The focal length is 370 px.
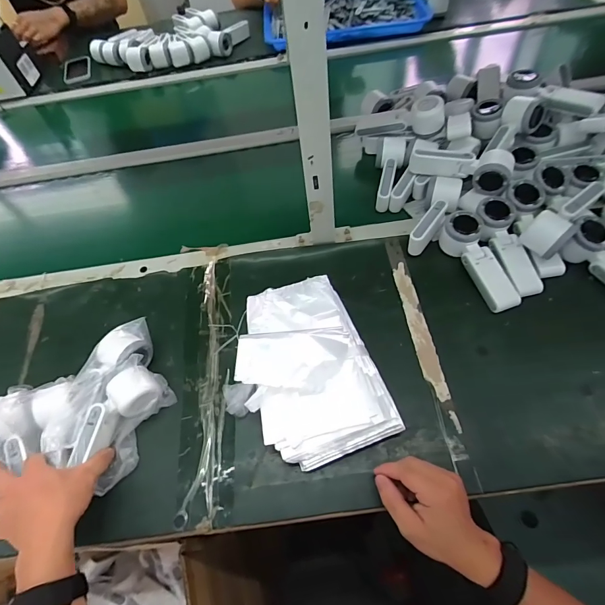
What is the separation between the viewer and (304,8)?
1.175 ft

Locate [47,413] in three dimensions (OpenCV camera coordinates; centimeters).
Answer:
(-33.1, 14.4, 47.5)

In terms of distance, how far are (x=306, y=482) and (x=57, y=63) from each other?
139.0 centimetres

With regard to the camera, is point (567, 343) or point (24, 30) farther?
point (24, 30)

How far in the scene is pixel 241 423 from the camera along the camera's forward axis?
492 mm

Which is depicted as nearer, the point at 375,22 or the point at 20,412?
the point at 20,412

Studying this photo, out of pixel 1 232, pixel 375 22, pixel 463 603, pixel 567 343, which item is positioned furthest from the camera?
pixel 1 232

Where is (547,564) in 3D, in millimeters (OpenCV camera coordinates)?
(683, 729, 1015)

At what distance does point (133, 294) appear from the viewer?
0.625 meters

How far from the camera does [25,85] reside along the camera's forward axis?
3.436ft

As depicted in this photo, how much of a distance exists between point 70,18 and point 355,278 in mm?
1345

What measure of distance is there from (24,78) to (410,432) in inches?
53.44

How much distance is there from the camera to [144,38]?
107.0 cm

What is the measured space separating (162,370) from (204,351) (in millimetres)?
69

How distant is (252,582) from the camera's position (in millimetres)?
679

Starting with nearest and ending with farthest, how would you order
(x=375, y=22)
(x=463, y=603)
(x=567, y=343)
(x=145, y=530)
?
(x=145, y=530) < (x=463, y=603) < (x=567, y=343) < (x=375, y=22)

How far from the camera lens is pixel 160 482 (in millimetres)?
466

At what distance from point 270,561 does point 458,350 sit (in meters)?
0.532

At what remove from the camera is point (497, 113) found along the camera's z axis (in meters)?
0.672

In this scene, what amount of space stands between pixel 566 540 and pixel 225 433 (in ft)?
3.407

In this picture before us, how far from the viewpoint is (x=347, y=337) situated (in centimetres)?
48.1

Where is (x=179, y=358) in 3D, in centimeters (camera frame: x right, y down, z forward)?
(-18.8, 8.6, 55.9)

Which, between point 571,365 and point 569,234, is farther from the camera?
point 571,365
